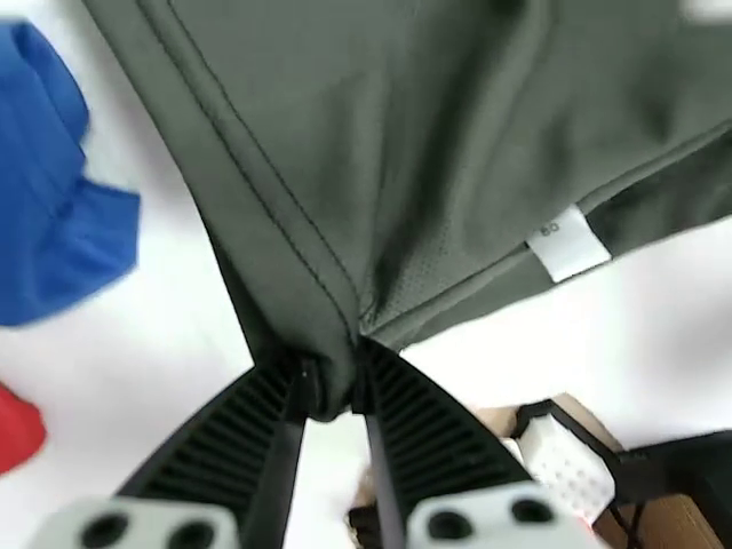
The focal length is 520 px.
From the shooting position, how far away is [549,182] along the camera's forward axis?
0.165 metres

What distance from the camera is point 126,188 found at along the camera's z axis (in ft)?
0.555

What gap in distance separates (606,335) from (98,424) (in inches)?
8.59

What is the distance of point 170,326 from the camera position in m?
0.198

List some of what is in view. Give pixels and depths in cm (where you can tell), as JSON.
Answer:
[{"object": "blue shirt", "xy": [46, 206], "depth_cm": 14.4}, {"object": "white label", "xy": [566, 244], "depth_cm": 17.9}, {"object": "red cloth", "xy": [17, 429], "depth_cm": 20.7}, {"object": "dark green shirt", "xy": [435, 149]}]

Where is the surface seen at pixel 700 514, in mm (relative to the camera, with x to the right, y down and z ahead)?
(176, 125, 269)

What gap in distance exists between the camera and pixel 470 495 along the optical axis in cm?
7.8

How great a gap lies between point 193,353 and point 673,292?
0.628 ft

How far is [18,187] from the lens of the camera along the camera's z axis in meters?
0.142

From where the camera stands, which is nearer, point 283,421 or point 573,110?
point 283,421

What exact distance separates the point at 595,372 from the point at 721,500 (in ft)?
0.326

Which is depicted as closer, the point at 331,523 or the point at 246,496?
the point at 246,496

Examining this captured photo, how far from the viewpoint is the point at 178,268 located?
0.185 m

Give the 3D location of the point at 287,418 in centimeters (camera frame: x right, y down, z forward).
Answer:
(-1.6, 2.9, 10.4)

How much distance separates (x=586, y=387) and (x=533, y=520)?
0.565 ft

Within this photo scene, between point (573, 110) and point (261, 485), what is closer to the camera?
point (261, 485)

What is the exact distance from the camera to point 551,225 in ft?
0.570

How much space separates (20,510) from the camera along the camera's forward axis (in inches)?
9.83
